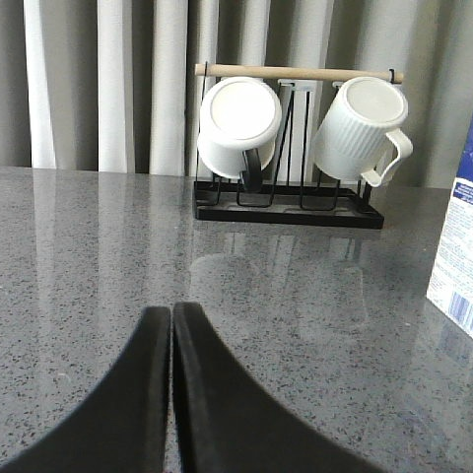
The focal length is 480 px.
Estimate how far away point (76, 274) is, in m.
0.427
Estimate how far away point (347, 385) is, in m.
0.301
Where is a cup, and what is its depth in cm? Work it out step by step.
Pixel: (366, 113)
Edges: (344, 180), (393, 86)
Size in pixels = √((393 - 344)² + (180 - 86)²) = 106 px
Physical size ≈ 11.4 cm
Distance from the camera = focal length · physical size / size in pixels = 480 · 11.4 / 106 = 51.6 cm
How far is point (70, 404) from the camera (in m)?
0.286
